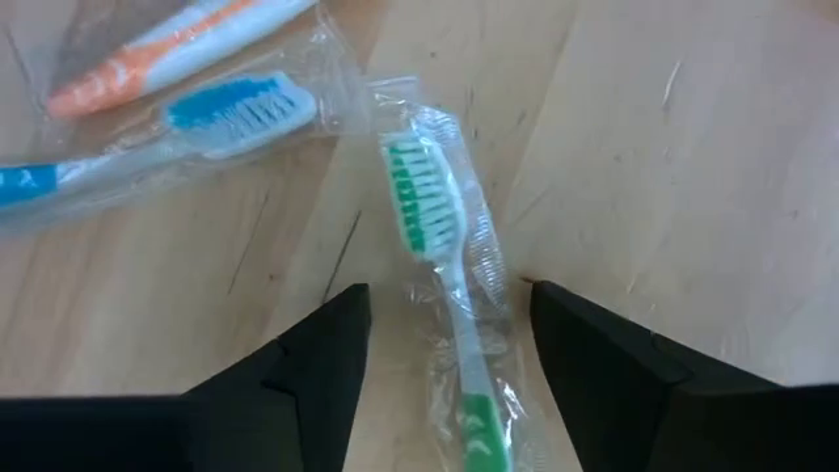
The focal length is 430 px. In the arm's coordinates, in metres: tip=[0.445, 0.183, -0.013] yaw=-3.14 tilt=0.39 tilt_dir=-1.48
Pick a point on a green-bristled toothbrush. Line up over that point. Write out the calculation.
Green-bristled toothbrush: pixel (460, 311)
Where the gripper would land: (458, 304)
Gap right in the image ≈ 0.000 m
Gap up in the image ≈ 0.001 m
Image right, in the arm's axes = (cos(yaw), sin(yaw)) = (cos(-3.14), sin(-3.14)) = (-1.000, -0.002)
Image up, in the arm's axes = (-sin(yaw), cos(yaw)) = (0.002, -1.000)
Move = gap right · image right + gap up · image up = 0.000 · (-1.000, -0.002) + 0.001 · (0.002, -1.000) = (0.000, -0.001) m
Goal = tip + move = (0.445, 0.183) + (0.000, -0.001) = (0.445, 0.182) m
Distance to move = √(0.000² + (-0.001)²) = 0.001 m
Already lined up (within 0.02 m)? 0.001 < 0.02, so yes
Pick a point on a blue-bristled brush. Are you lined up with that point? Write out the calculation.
Blue-bristled brush: pixel (172, 125)
Where the gripper would land: (458, 304)
Gap right in the image ≈ -0.063 m
Gap up in the image ≈ 0.041 m
Image right, in the arm's axes = (cos(yaw), sin(yaw)) = (cos(-3.14), sin(-3.14)) = (-1.000, -0.002)
Image up, in the arm's axes = (-sin(yaw), cos(yaw)) = (0.002, -1.000)
Move = gap right · image right + gap up · image up = -0.063 · (-1.000, -0.002) + 0.041 · (0.002, -1.000) = (0.063, -0.041) m
Goal = tip + move = (0.445, 0.183) + (0.063, -0.041) = (0.508, 0.142) m
Distance to move = √(0.063² + (-0.041)²) = 0.075 m
Lined up (within 0.02 m)? 0.075 ≥ 0.02, so no
